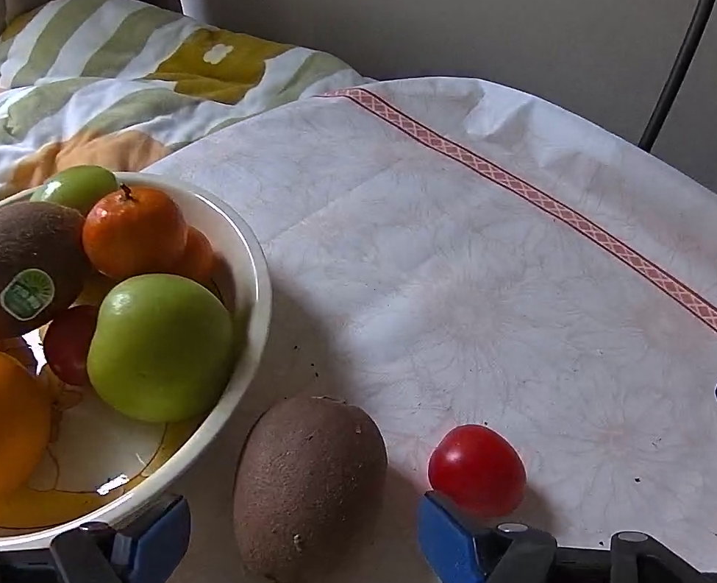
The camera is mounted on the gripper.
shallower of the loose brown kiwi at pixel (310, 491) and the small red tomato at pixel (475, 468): loose brown kiwi
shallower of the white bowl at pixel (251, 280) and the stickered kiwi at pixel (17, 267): stickered kiwi
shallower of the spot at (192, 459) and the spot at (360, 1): spot at (192, 459)
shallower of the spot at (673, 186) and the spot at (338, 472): spot at (338, 472)
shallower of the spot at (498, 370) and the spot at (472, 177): spot at (498, 370)
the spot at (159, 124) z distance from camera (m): 0.671
